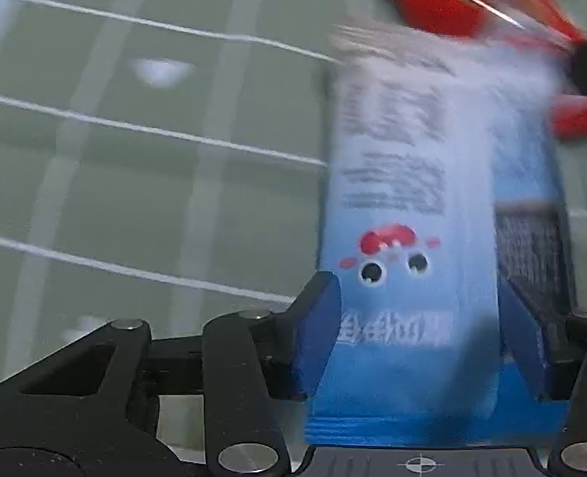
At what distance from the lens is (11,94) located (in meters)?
0.187

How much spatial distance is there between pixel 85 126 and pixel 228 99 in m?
0.053

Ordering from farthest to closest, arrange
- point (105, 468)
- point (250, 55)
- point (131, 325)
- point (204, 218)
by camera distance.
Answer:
point (250, 55) → point (204, 218) → point (131, 325) → point (105, 468)

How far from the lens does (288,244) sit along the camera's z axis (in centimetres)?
18.6

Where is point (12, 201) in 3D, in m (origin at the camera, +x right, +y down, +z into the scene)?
(-0.092, -0.009, 0.173)

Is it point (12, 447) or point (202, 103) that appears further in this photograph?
point (202, 103)

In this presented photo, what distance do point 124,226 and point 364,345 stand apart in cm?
8.2

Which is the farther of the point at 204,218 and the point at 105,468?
the point at 204,218

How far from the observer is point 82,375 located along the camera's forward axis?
90 mm

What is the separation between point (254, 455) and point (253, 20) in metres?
0.192

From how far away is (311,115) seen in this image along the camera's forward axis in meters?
0.209

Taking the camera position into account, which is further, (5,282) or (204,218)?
(204,218)

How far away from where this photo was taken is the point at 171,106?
0.653 feet

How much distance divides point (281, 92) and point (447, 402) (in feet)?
0.409

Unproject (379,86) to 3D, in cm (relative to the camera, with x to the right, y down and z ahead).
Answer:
(2.8, -5.1, 18.9)

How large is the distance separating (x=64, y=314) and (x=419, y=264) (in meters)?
0.104

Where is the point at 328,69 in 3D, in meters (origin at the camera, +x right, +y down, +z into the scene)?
(0.013, -0.065, 0.220)

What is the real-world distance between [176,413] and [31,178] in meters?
0.086

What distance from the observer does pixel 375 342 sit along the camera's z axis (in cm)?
15.1

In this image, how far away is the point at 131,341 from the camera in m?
0.095

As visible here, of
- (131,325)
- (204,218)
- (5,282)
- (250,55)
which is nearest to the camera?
(131,325)

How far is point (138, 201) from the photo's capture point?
0.598ft

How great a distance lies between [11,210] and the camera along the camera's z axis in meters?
0.172
